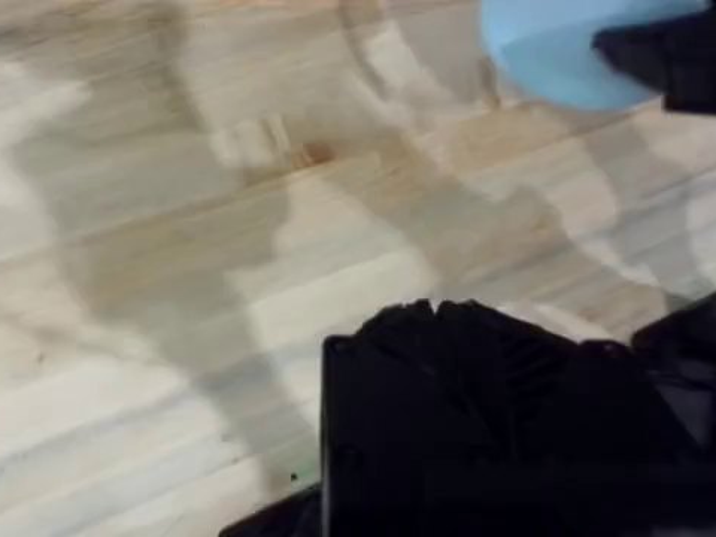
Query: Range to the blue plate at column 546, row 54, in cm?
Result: The camera is 33.7 cm from the blue plate at column 546, row 54.
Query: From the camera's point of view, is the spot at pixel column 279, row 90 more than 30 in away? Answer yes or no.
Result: no
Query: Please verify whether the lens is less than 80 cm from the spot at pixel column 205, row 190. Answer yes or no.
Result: yes
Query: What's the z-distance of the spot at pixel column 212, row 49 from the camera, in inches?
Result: 14.4 in or so.
